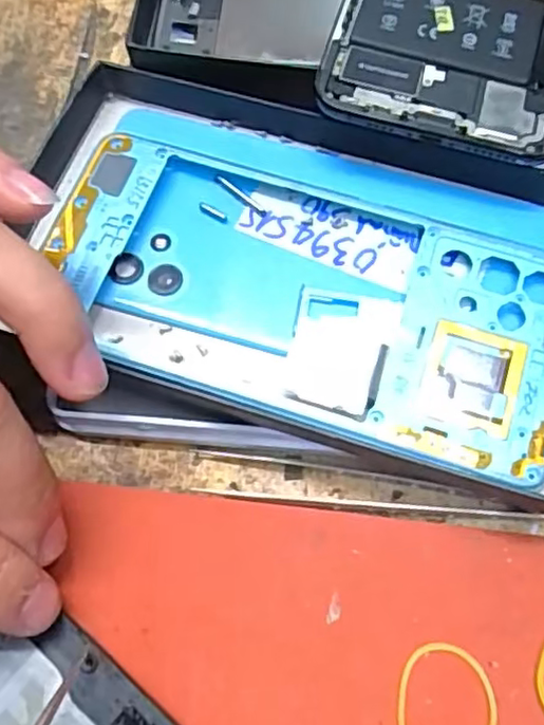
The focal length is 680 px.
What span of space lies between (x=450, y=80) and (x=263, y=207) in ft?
0.228

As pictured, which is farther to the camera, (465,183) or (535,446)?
(465,183)

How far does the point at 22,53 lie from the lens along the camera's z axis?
265mm

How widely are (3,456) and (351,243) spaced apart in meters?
0.113

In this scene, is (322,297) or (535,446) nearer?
(535,446)

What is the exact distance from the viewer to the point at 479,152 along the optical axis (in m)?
0.196

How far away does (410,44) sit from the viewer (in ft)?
0.668

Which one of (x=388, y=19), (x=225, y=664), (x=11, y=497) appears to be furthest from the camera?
(x=388, y=19)

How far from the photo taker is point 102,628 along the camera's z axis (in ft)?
0.625

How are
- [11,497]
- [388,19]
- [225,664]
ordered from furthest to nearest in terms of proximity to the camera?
[388,19] → [225,664] → [11,497]

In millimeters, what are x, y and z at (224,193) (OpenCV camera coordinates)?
(-15, -54, 217)

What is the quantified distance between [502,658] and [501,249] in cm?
11.2

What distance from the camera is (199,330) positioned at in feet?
0.670

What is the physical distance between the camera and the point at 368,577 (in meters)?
0.189

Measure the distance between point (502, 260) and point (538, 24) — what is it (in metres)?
0.079

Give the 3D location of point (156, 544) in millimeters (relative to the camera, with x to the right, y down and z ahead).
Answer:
(-32, 50, 196)

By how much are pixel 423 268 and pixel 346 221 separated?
3.0 centimetres

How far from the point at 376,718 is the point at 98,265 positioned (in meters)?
0.144

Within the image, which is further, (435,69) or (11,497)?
(435,69)

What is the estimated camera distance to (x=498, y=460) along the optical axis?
0.178 m

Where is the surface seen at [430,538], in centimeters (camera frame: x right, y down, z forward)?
(4.4, 4.9, 19.1)

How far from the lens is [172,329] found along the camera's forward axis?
0.672ft

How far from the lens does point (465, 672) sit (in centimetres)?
17.9
